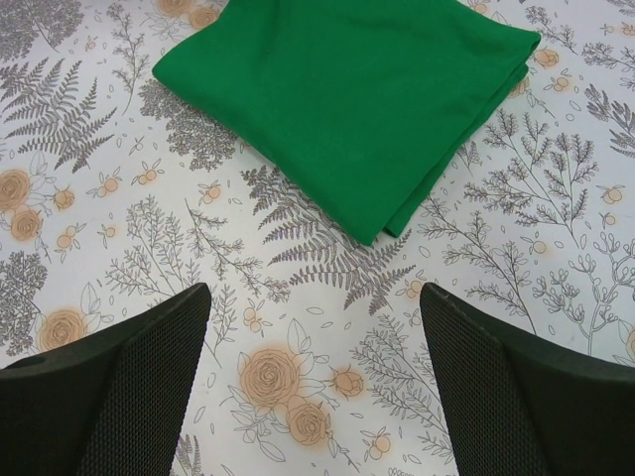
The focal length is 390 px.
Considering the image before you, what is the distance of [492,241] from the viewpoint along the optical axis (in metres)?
0.286

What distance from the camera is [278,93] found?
0.297m

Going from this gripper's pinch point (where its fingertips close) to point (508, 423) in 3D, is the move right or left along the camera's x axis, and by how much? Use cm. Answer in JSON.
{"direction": "right", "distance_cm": 4.2}

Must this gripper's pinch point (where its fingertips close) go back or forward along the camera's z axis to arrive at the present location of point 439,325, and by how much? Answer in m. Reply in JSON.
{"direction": "back", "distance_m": 0.020}

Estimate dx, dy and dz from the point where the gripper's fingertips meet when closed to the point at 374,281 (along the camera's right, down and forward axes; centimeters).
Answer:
(4.3, 0.9, 13.9)

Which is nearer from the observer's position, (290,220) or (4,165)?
(290,220)

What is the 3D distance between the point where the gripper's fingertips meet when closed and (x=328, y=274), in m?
0.145

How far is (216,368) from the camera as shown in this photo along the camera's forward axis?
0.285 m

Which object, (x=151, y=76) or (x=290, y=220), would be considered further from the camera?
(x=151, y=76)

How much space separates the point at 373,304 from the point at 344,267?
0.035 m

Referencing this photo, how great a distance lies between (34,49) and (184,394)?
43.1cm

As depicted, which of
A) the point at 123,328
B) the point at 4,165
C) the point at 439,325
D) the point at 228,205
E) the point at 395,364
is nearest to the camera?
the point at 123,328

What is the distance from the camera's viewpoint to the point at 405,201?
28.5 cm

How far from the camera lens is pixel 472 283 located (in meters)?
0.280

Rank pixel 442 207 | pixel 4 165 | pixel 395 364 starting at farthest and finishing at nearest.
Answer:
pixel 4 165
pixel 442 207
pixel 395 364

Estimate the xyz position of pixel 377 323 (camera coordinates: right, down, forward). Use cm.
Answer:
(4.3, 5.9, 28.0)

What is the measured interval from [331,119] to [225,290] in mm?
152

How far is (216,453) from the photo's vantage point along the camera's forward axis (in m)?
0.270

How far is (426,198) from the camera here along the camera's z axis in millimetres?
300

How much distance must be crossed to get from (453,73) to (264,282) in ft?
0.697

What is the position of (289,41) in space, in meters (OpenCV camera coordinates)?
(-0.023, -0.163, 0.314)

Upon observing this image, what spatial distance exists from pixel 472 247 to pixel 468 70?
13.2 centimetres

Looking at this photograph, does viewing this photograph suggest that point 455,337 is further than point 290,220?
No

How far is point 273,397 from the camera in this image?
0.275m

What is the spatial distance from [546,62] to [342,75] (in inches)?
6.72

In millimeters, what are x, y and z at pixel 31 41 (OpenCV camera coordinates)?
(-289, -203, 389)

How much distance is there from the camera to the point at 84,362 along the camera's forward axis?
0.246ft
